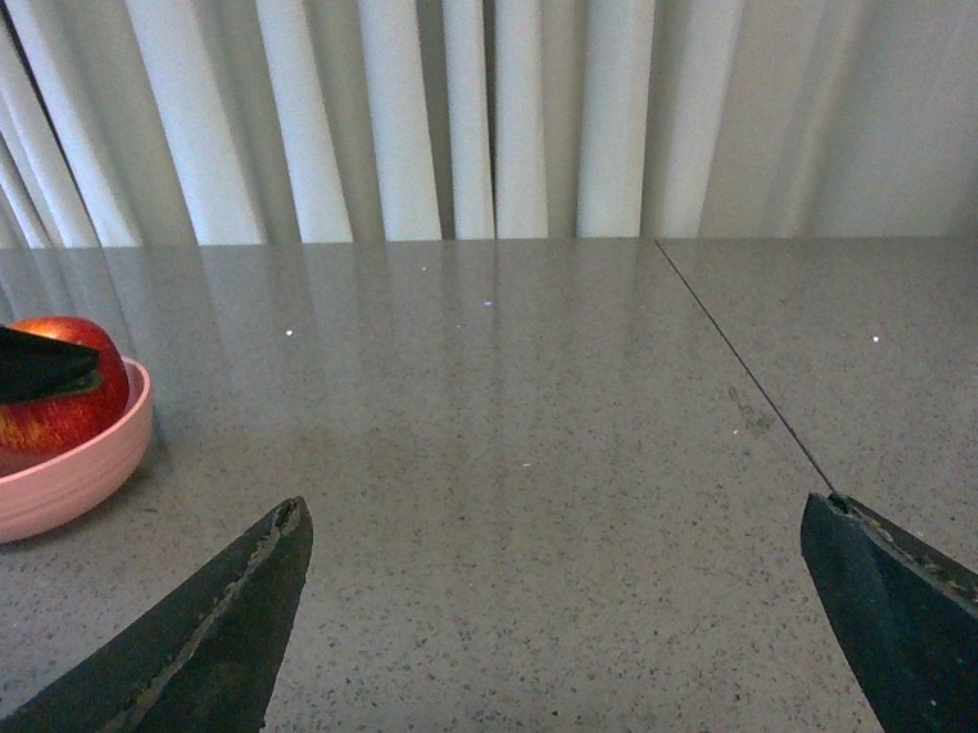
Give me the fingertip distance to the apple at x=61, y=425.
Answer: 31.3 cm
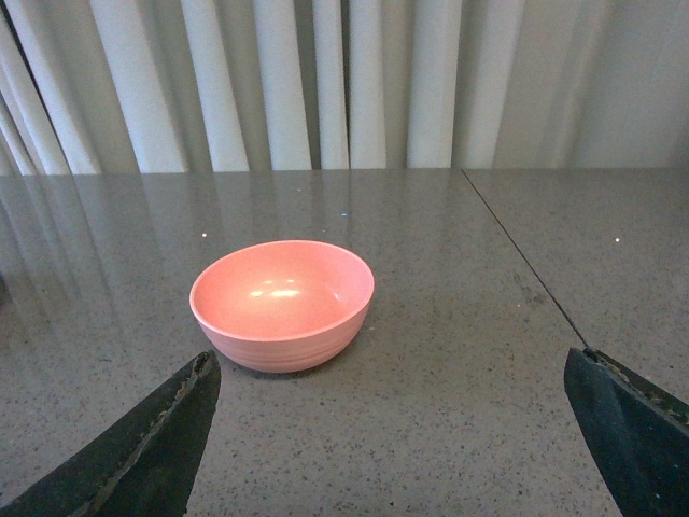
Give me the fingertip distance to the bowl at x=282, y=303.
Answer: 29.5 cm
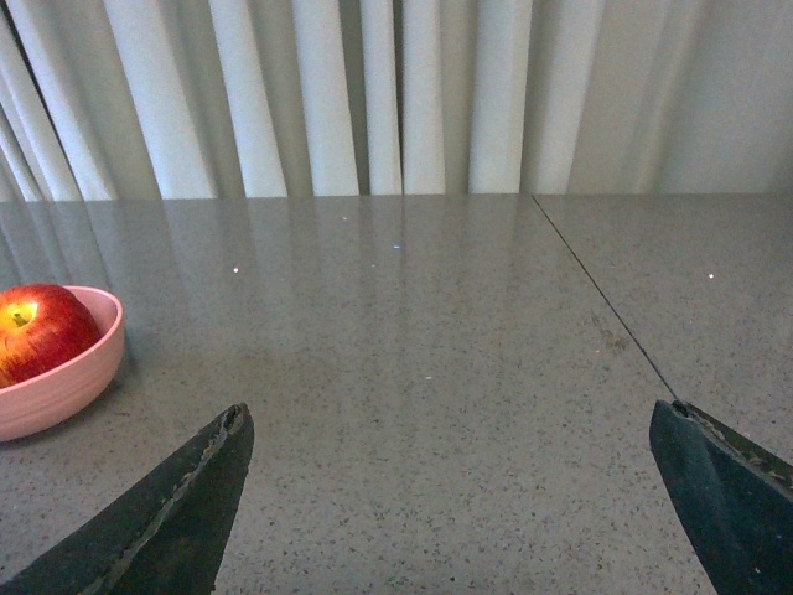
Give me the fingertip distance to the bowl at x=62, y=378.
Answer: 27.7 cm
